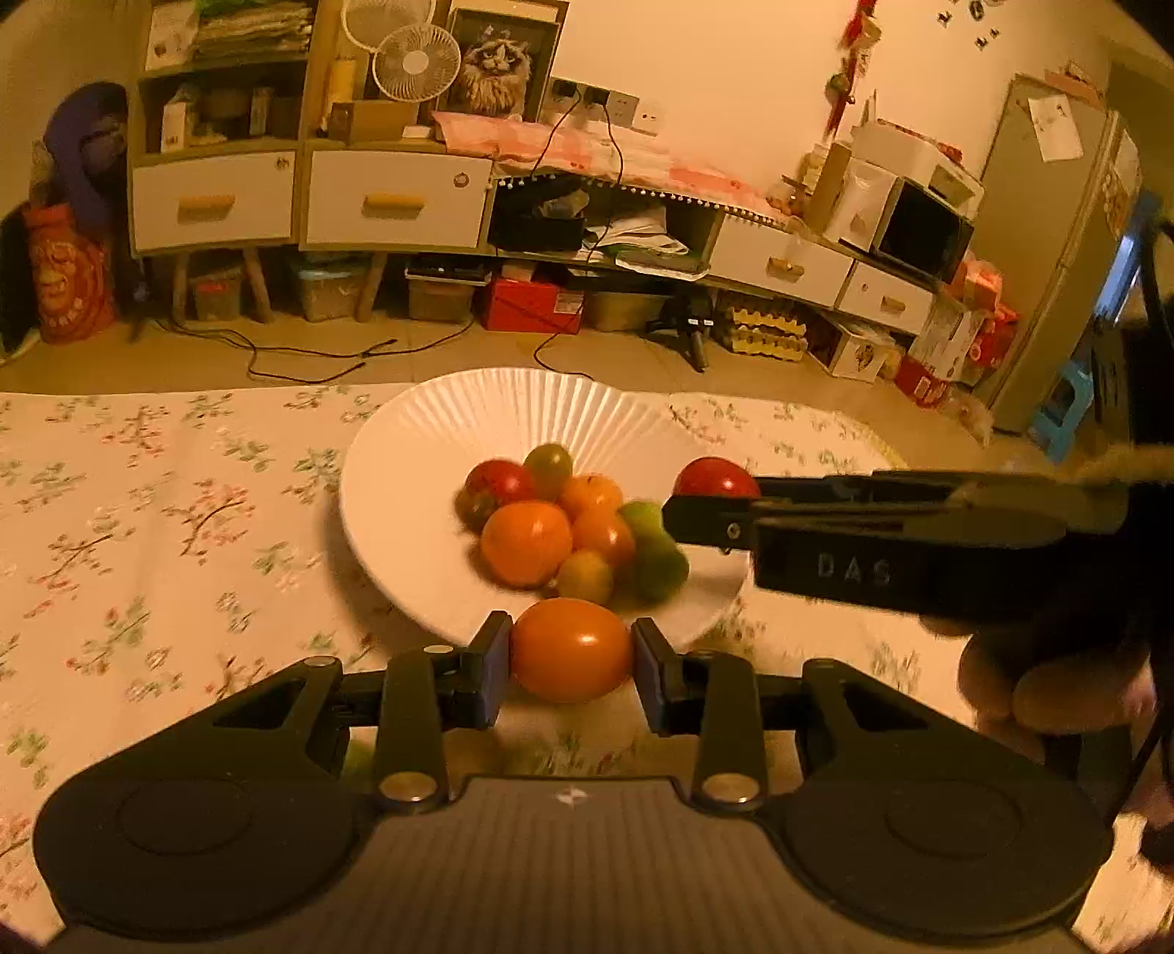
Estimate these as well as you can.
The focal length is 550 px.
Query: For which would a laser rangefinder at the camera measure a shorter light flight time: the green tomato at (552,465) or the shiny orange tomato at (569,647)?
Result: The shiny orange tomato
Query: Does hugging the right side of the frame give more or less clearance from the white ribbed plate at (405,468) than hugging the left side?
Result: More
Query: If the shiny orange tomato at (569,647) were put where the green tomato at (552,465) is and the green tomato at (552,465) where the shiny orange tomato at (569,647) is, would the green tomato at (552,465) be moving toward the camera?
Result: Yes
